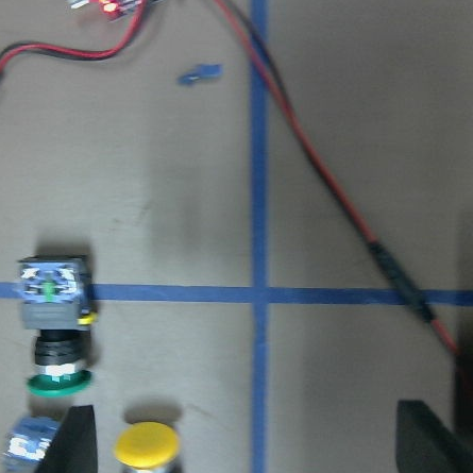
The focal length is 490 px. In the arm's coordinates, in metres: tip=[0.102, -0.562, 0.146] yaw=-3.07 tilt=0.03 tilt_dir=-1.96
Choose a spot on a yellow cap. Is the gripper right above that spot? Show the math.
Yellow cap: pixel (150, 443)
Going straight down, the gripper lands at: (222, 310)
Offset right in the image ≈ -0.045 m
Offset up in the image ≈ -0.075 m
Image right, in the arm's axes = (cos(yaw), sin(yaw)) = (cos(-3.07), sin(-3.07)) = (-0.997, -0.072)
Image up, in the arm's axes = (-sin(yaw), cos(yaw)) = (0.072, -0.997)
Move = offset right × image right + offset up × image up = -0.045 × (-0.997, -0.072) + (-0.075) × (0.072, -0.997) = (0.039, 0.078) m
Goal = tip + move = (0.102, -0.562) + (0.039, 0.078) = (0.141, -0.484) m
Distance to move = √(0.039² + 0.078²) = 0.087 m
Lined up (within 0.02 m)? 0.087 ≥ 0.02, so no
